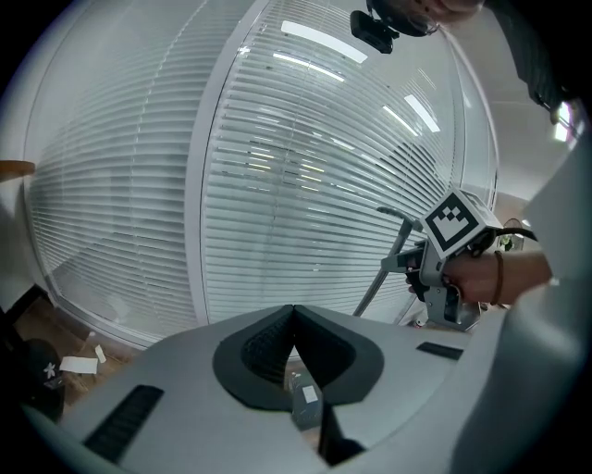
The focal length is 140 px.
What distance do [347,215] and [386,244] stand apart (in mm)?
205

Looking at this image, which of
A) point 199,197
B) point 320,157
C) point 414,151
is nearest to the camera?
point 199,197

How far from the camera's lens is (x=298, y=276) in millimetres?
362

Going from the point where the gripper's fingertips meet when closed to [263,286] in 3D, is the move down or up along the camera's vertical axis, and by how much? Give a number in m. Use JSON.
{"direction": "down", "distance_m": 0.075}

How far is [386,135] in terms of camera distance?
290mm

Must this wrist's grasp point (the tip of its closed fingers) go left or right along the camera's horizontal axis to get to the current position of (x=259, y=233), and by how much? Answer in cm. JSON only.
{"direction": "left", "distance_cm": 8.7}

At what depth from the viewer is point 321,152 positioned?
27.0cm

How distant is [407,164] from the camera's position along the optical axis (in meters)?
0.336

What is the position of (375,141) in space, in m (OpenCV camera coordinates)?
(0.203, -0.246, 0.289)

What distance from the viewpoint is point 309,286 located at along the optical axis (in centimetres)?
38.4

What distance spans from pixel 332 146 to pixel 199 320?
58.3 cm

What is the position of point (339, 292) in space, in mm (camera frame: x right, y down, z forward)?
(141, 181, 427)

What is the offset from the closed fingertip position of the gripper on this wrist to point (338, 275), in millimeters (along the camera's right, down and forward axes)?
(119, 62, 290)

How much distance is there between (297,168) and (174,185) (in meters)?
0.252

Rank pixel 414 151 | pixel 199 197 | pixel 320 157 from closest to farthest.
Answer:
pixel 199 197 → pixel 320 157 → pixel 414 151

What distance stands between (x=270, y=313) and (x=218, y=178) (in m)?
0.257

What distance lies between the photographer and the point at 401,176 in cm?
34.4

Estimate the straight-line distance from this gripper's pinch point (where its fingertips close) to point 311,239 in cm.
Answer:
23.2

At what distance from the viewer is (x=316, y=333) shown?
0.241ft

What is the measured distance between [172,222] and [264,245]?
20.7cm

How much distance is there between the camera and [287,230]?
311mm

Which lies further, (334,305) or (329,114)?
(334,305)

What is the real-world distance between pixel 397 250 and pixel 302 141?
29.0 cm

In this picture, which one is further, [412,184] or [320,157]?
[412,184]

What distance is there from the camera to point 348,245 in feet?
1.218

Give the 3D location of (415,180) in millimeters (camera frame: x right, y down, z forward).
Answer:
(404, -188, 367)

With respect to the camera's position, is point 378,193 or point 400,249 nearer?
point 400,249
